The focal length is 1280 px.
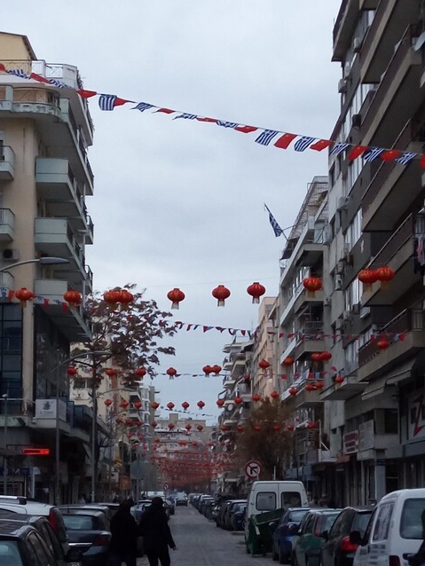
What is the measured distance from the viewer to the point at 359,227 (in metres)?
54.1

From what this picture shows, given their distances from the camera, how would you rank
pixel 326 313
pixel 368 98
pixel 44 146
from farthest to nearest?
pixel 326 313 → pixel 44 146 → pixel 368 98

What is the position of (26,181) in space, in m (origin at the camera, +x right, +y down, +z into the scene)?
(-8.25, -4.50, 56.88)

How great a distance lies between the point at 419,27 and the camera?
1427 inches

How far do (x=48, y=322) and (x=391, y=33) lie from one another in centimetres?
2658

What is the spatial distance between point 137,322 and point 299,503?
15.4 m

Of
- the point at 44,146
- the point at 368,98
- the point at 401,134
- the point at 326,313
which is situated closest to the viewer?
the point at 401,134

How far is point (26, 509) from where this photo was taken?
16742 mm

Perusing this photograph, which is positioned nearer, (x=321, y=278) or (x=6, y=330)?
(x=6, y=330)

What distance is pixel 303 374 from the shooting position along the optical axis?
7592cm

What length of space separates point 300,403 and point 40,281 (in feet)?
76.4

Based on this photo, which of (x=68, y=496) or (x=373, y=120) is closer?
(x=373, y=120)

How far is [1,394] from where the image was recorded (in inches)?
2157

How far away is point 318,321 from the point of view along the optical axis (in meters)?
75.4

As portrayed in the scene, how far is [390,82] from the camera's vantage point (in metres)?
38.8

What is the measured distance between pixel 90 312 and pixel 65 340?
29.7ft

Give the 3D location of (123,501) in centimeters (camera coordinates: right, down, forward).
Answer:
(-164, 405, 2367)

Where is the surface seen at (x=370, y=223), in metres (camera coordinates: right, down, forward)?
(5.51, -2.09, 44.64)

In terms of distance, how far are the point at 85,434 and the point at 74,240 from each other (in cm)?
1316

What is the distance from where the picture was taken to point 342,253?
203ft

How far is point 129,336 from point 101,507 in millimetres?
25291

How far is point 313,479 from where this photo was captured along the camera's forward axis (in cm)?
7660

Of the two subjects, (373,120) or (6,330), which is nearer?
(373,120)
